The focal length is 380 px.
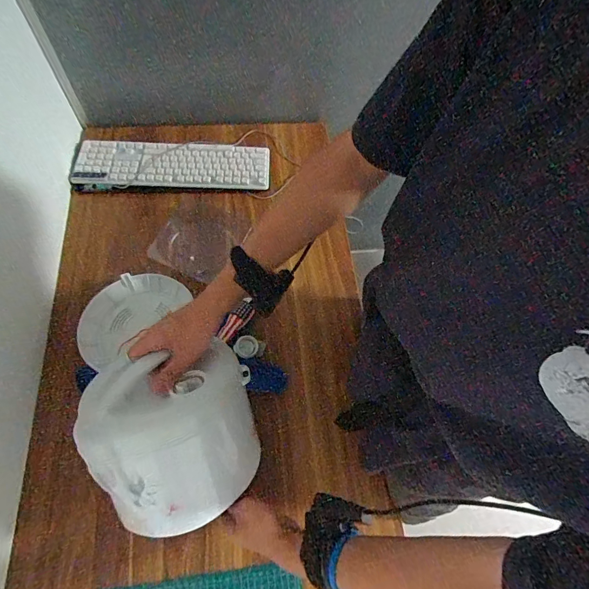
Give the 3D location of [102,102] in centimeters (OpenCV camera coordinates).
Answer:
(-47.1, -46.9, 89.8)

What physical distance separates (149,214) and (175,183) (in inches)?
3.67

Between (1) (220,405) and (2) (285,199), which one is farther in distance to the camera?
(2) (285,199)

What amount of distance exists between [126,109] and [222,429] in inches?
33.35

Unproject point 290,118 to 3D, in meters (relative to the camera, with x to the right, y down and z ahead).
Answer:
(-0.011, -0.459, 0.972)

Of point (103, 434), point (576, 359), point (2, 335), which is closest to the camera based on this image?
point (576, 359)

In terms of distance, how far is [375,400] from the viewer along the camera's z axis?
1.741ft

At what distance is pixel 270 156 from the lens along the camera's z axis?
907 millimetres

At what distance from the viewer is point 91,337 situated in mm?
674

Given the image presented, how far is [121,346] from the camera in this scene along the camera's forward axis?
2.247 ft

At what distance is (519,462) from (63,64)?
101.4 cm

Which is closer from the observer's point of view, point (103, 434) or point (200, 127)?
point (103, 434)

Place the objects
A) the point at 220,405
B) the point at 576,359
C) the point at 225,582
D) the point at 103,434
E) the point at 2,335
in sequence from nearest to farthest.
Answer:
the point at 576,359, the point at 103,434, the point at 220,405, the point at 225,582, the point at 2,335

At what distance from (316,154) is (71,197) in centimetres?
57.2

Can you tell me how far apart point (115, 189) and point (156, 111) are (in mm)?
269

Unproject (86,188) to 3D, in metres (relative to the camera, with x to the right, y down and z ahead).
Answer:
(-0.475, -0.243, 0.842)

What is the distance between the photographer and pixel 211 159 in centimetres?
86.7

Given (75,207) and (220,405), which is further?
(75,207)

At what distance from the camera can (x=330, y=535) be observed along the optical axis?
17.52 inches

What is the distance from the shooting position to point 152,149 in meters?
0.89

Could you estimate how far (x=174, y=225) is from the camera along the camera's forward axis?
816mm

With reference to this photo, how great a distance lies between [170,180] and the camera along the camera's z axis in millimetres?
845

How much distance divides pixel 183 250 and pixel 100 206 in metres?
0.23
